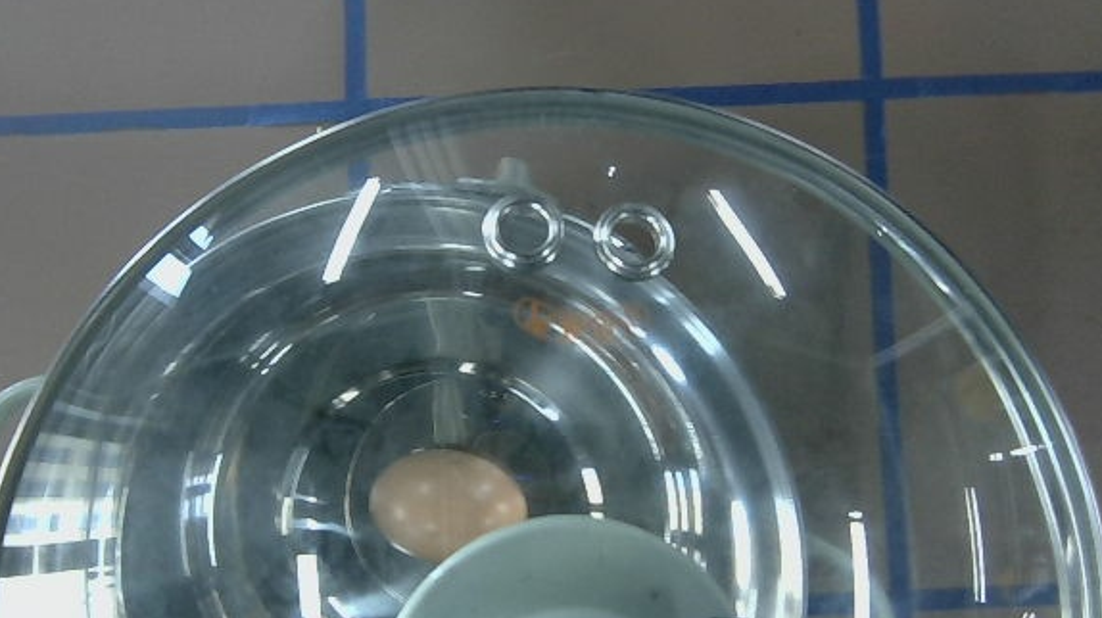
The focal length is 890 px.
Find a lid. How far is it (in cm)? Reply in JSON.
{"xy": [242, 421], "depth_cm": 22.3}
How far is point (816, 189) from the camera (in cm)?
19.5
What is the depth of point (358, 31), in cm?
41.5
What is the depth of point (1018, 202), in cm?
41.0
